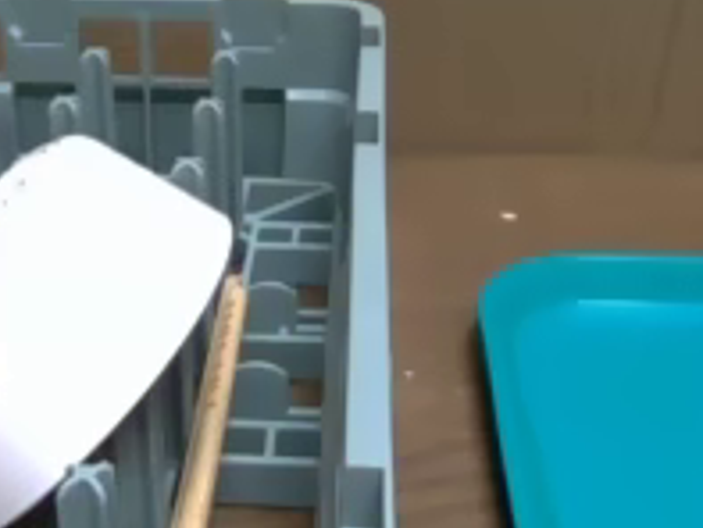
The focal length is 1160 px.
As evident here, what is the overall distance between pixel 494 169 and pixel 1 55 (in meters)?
0.251

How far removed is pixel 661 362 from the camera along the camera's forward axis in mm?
444

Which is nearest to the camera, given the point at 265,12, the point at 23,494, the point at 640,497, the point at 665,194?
the point at 23,494

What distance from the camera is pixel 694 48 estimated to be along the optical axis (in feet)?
1.986

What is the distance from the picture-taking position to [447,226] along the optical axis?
54.5 cm

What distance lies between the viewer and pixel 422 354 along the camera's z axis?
0.447 meters

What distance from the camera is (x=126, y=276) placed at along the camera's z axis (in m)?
0.273

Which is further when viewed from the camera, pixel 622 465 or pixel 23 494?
pixel 622 465

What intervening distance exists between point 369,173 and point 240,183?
166 millimetres

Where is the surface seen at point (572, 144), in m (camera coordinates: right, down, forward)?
(0.115, -0.062, 0.628)

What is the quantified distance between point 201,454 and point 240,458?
2.7 cm

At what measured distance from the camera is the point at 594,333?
46.0 cm

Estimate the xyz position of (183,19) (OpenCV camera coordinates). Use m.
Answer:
(-0.074, -0.106, 0.504)

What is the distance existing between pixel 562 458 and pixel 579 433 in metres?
0.016

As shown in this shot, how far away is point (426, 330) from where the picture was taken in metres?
0.463

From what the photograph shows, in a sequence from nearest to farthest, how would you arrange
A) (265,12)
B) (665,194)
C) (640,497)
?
(640,497)
(265,12)
(665,194)

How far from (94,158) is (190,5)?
0.214m

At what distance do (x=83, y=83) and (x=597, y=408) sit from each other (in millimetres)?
234

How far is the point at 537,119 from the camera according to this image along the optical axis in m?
0.621

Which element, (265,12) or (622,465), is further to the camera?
(265,12)

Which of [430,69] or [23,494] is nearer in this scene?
[23,494]

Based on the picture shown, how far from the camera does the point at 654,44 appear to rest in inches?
23.75

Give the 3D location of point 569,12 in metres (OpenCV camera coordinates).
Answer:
(0.106, -0.124, 0.593)
